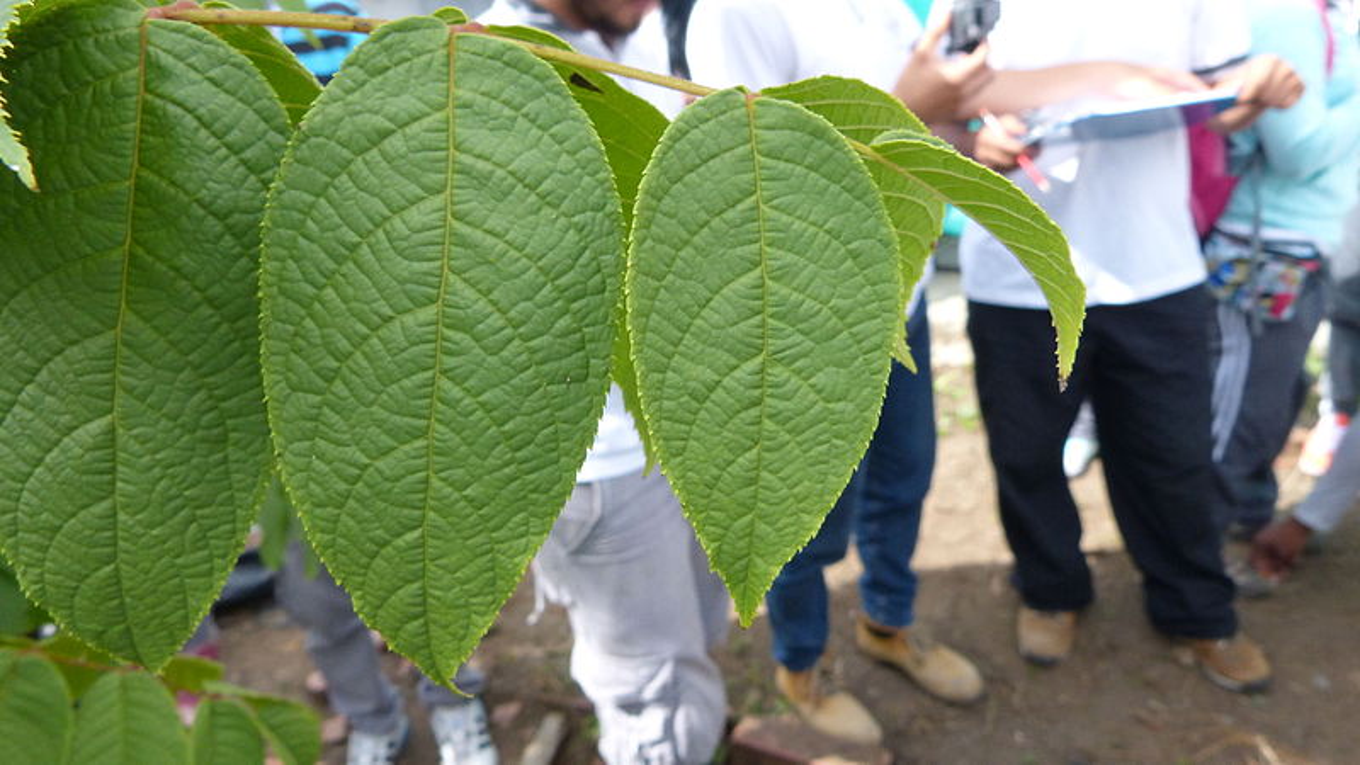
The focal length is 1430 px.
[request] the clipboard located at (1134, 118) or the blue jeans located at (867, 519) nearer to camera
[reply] The clipboard is nearer the lens.
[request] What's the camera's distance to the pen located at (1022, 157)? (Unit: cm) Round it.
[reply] 171 centimetres or so.
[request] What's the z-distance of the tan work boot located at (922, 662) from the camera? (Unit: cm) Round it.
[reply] Its depth is about 225 centimetres.
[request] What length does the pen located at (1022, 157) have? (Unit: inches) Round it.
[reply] Looks like 5 inches.
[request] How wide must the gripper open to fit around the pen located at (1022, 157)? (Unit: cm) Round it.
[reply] My estimate is 1 centimetre.
